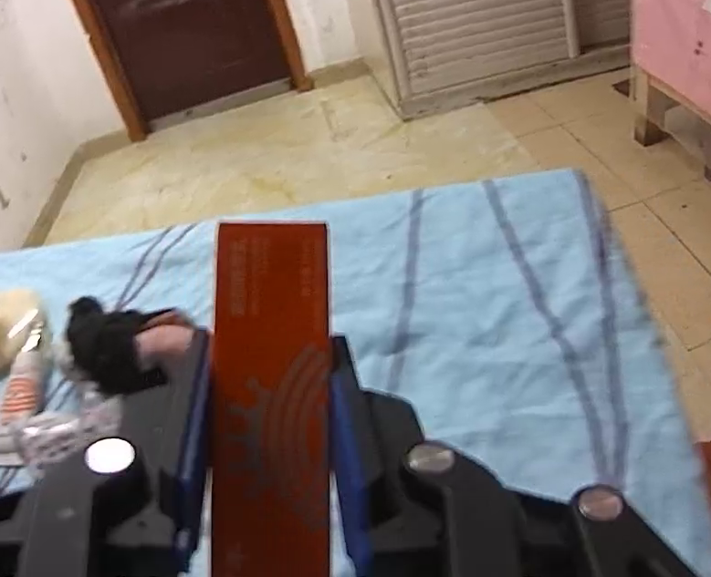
Check which of the point at [665, 367] and the point at [663, 296] is farther from the camera.
the point at [663, 296]
Estimate the true distance between the point at [643, 469] and the point at [606, 246].
120mm
Checking: how far is the point at [697, 200] from my camera right now?
1352mm
